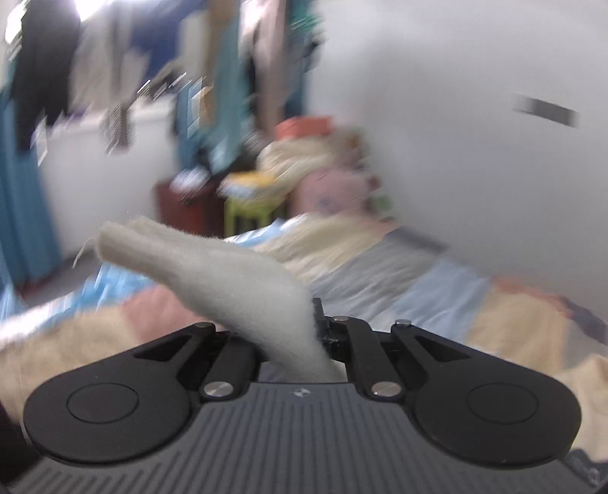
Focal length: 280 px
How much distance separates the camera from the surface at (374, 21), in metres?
about 1.46 m
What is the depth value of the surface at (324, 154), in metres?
about 1.70 m
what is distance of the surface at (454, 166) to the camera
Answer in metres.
about 1.46 m
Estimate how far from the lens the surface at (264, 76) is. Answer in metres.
about 1.30 m
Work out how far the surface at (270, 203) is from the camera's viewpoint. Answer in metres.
about 1.58 m
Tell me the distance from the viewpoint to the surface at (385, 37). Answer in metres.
about 1.46 m
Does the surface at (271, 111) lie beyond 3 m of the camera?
no
